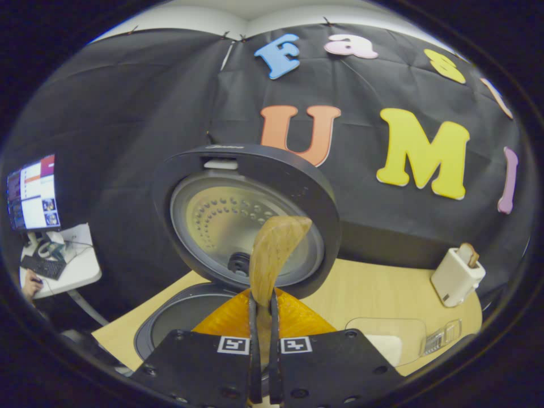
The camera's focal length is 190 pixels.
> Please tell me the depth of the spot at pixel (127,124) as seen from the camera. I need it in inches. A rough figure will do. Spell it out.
Twenty-one inches.
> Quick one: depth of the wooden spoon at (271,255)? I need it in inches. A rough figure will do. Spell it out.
Four inches.
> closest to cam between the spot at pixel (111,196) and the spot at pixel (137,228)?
The spot at pixel (111,196).
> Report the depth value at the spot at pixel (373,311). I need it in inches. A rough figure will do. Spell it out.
Fifteen inches.
